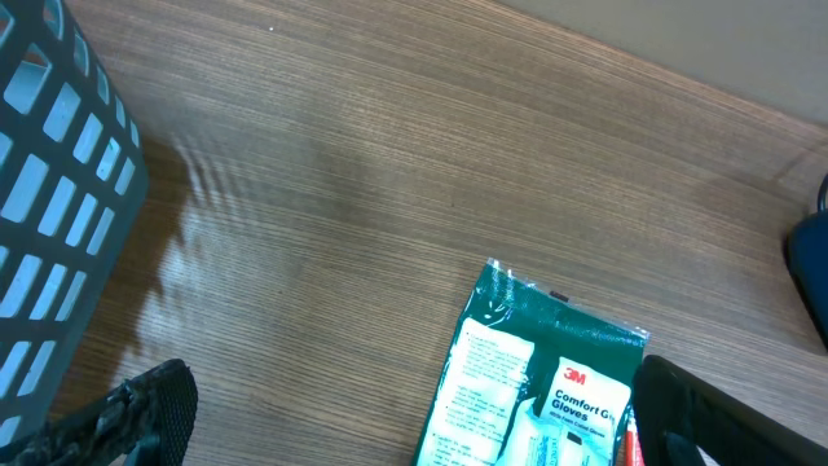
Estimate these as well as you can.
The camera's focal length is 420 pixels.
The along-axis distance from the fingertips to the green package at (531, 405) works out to 131 millimeters.
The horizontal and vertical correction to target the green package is 78 millimeters right and 155 millimeters down.
